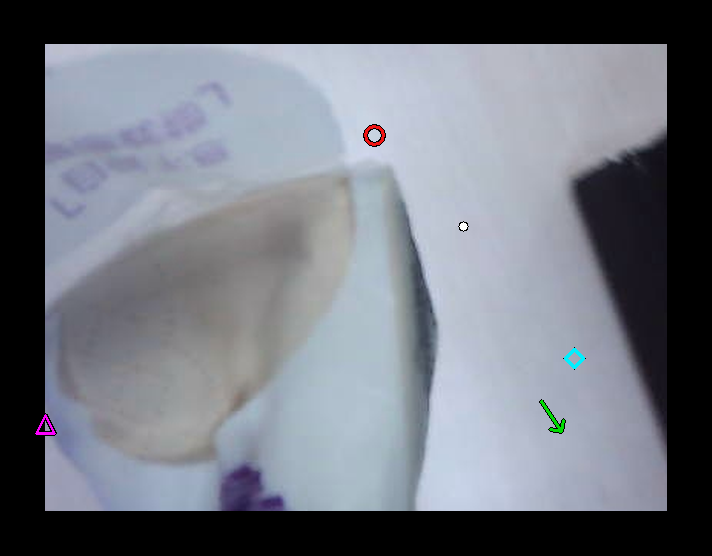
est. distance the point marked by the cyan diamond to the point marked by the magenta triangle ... 17.2 cm
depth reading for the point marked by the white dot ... 24.0 cm
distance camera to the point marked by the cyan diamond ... 23.8 cm
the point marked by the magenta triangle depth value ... 21.7 cm
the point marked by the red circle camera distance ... 24.1 cm
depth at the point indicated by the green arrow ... 23.4 cm
